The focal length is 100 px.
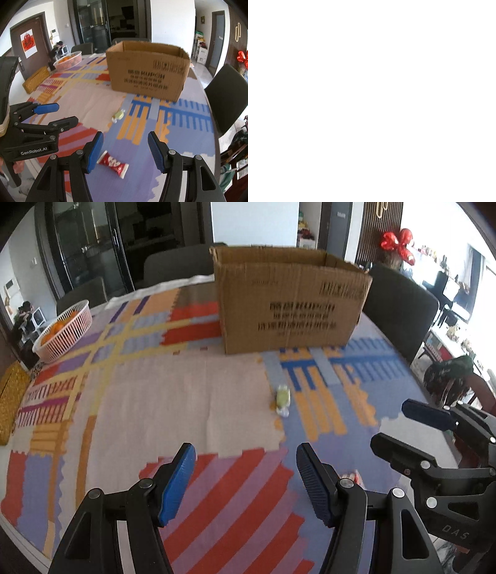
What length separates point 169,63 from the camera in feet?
0.67

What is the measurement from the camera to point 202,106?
0.26 metres

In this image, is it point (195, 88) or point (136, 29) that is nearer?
point (195, 88)

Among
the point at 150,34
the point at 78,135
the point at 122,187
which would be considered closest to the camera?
the point at 122,187

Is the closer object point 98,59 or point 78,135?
point 78,135

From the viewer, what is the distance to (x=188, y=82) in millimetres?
368

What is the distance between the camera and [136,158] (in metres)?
0.18

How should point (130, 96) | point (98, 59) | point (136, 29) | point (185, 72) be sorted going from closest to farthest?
point (185, 72) < point (130, 96) < point (98, 59) < point (136, 29)

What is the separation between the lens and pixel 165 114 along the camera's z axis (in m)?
0.26

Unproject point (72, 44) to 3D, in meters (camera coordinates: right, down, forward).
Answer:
(-1.145, -1.274, 1.651)

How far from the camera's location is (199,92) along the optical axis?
12.19 inches

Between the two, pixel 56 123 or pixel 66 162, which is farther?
pixel 56 123

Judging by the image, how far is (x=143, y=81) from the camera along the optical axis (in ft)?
0.90

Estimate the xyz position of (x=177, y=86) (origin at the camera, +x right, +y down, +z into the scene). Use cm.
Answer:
(14.9, -4.2, 24.1)

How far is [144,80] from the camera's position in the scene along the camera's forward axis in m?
0.27

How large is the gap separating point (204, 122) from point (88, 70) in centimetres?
60.6

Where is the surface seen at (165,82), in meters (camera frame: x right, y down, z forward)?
(0.113, -0.054, 0.247)

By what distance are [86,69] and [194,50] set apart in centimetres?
411.1

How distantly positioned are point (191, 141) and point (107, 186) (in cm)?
22.3

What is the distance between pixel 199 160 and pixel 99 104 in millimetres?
301

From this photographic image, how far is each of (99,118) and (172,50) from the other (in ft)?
1.13

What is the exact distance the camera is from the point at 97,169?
166mm

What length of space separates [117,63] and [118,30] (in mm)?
3713
